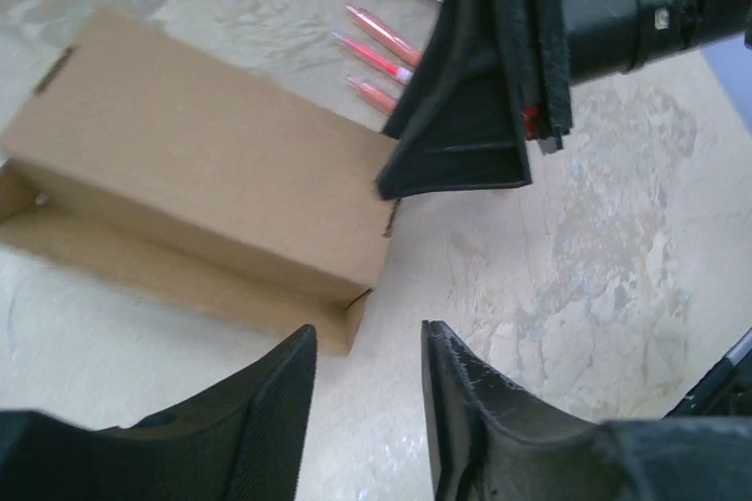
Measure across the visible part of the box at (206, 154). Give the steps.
True size ≈ 12.6 cm
Endpoints: (157, 296), (237, 69)
Apparent size = √((237 - 157)² + (296 - 69)²) = 241 px
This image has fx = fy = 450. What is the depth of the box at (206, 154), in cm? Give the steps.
Depth = focal length × true size / apparent size = 450 × 12.6 / 241 = 23.5 cm
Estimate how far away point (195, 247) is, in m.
0.23
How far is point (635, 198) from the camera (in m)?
0.39
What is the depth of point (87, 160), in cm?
20.0
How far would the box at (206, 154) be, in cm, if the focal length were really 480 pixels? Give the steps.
Depth = focal length × true size / apparent size = 480 × 12.6 / 241 = 25.1 cm
